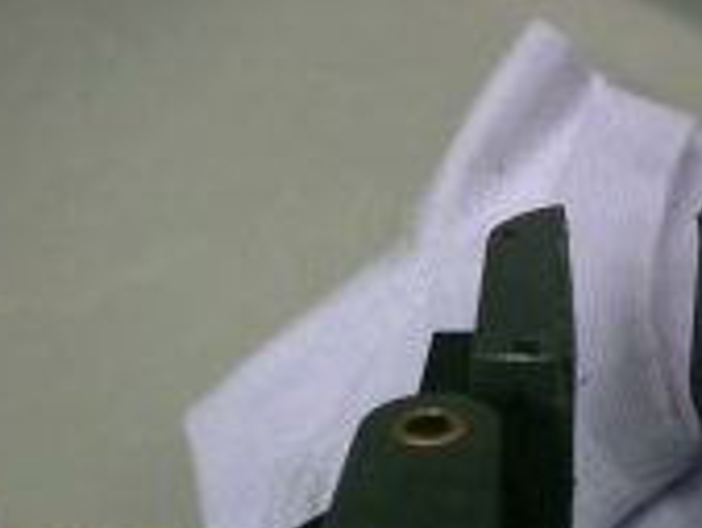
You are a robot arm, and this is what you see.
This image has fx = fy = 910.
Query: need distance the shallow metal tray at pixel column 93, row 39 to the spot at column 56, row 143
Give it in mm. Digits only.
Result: 31
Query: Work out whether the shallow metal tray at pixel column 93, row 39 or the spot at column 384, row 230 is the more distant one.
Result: shallow metal tray at pixel column 93, row 39
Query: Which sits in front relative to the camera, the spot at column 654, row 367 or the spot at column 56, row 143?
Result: spot at column 654, row 367
